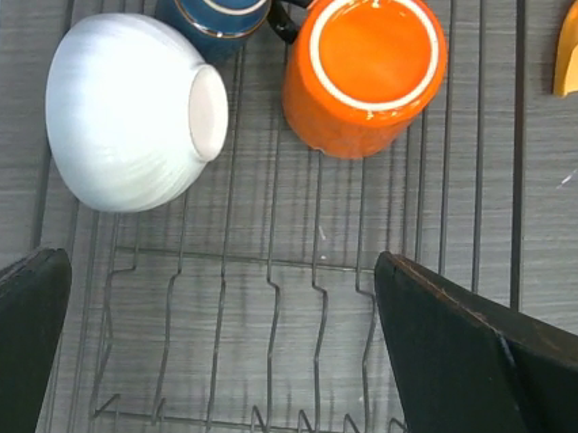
Which direction, right or left, gets the orange mug over to the dish rack at pixel (221, 386)?
left
Direction in the image for moving the dish rack at pixel (221, 386) to the orange mug? Answer up or down.
up
Would the gripper's fingertips stop short of the dish rack at pixel (221, 386) on a forward move of 3 centimetres?
Yes
